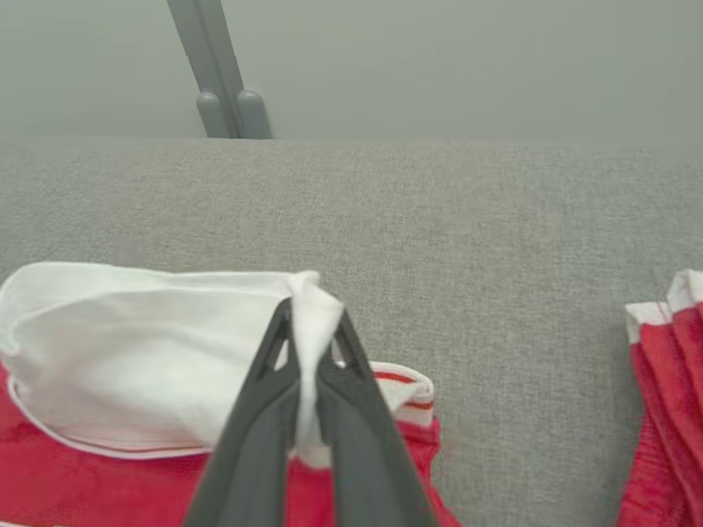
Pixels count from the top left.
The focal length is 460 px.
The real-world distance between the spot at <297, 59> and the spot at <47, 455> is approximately 0.579 m.
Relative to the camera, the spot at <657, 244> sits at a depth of 0.263 m.
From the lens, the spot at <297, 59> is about 0.633 m away.
